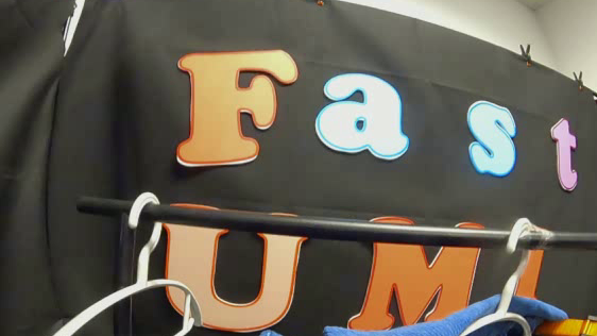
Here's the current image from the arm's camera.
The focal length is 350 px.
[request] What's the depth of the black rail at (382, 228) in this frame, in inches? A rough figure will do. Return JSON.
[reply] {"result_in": 10}
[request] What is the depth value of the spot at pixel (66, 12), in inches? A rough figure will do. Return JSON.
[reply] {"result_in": 27}
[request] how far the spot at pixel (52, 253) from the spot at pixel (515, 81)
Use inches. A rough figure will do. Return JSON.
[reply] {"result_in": 56}
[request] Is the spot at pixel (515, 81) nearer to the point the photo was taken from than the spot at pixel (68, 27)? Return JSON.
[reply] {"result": false}
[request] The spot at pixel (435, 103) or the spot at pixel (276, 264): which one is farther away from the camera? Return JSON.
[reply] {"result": "spot at pixel (435, 103)"}
